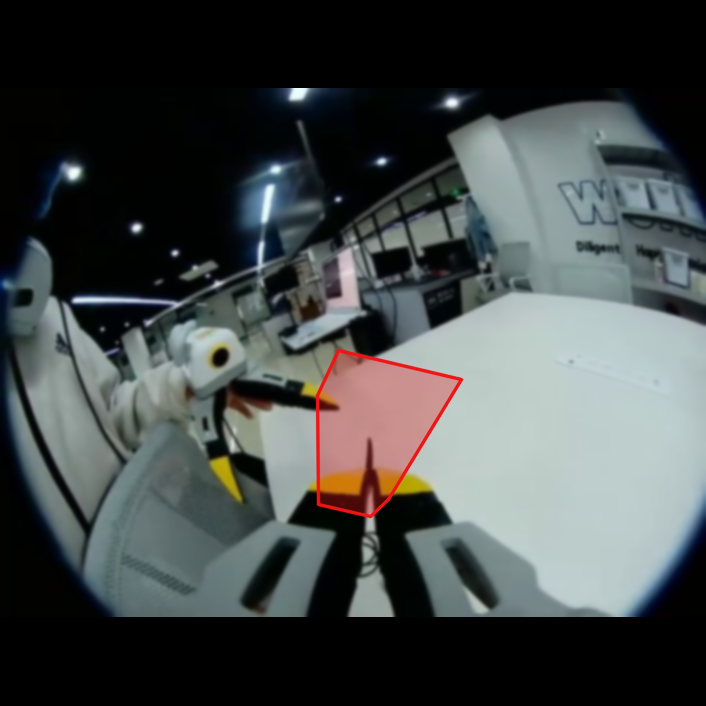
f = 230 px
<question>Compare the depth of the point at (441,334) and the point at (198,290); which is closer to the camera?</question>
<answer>the point at (441,334)</answer>
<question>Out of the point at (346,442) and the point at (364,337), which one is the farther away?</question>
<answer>the point at (364,337)</answer>
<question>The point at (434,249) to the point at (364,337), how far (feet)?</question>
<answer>approximately 6.1 ft</answer>
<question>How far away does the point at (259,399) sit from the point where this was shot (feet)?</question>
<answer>approximately 0.9 ft</answer>
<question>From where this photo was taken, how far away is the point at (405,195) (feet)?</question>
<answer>approximately 11.7 ft</answer>
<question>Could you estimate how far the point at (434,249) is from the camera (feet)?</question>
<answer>approximately 10.6 ft</answer>
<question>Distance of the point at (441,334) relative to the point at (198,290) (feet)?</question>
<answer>approximately 18.9 ft</answer>
